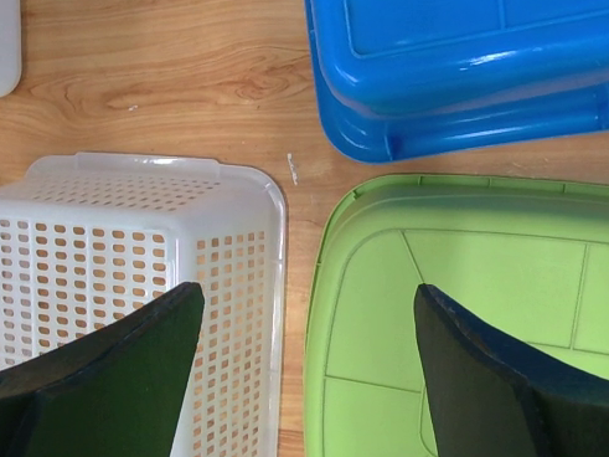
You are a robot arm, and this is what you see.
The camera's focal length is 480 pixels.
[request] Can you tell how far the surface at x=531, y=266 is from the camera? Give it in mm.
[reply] 274 mm
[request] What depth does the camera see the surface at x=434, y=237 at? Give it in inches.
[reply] 11.4 in
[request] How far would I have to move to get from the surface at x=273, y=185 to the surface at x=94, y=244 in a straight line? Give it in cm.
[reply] 14.1 cm
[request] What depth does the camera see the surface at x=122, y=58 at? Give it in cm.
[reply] 42.9 cm
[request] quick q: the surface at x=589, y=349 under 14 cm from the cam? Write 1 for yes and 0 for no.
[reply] 0
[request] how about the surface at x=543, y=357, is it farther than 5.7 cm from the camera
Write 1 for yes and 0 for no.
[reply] 1
